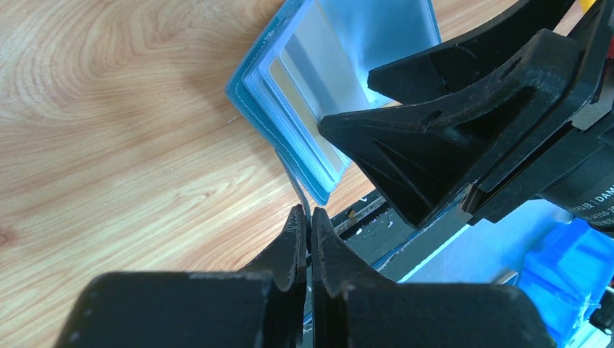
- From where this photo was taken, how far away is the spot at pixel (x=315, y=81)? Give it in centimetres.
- 18.2 centimetres
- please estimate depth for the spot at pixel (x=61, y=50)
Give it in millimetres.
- 133 millimetres
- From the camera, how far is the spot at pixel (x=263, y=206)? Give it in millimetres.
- 227 millimetres
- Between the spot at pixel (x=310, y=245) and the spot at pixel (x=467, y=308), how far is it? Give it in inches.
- 2.7 inches
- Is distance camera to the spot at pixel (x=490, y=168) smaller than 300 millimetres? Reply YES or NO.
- YES
